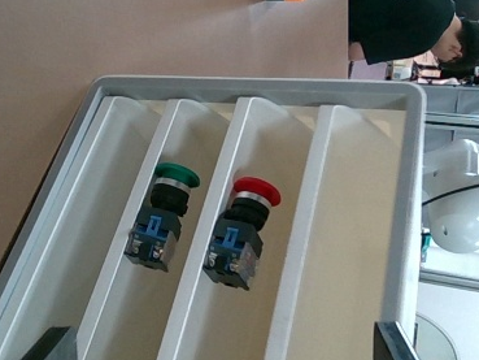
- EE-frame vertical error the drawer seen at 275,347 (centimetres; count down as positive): +7.2
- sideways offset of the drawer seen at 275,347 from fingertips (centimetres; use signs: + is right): +2.0
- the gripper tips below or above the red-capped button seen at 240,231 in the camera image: below
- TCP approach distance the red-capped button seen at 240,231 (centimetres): 19.8
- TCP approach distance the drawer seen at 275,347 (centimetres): 13.4
